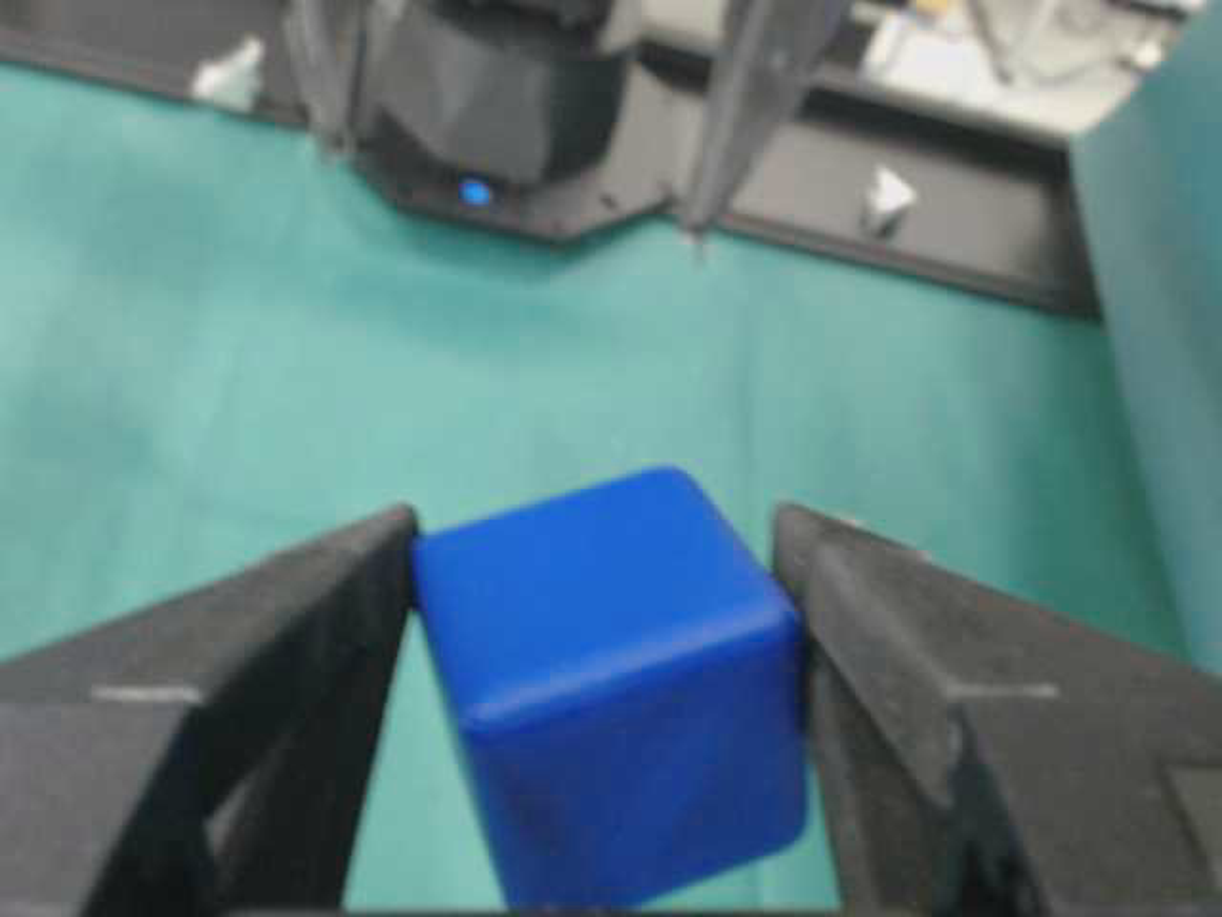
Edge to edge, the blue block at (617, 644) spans 3.5 cm.
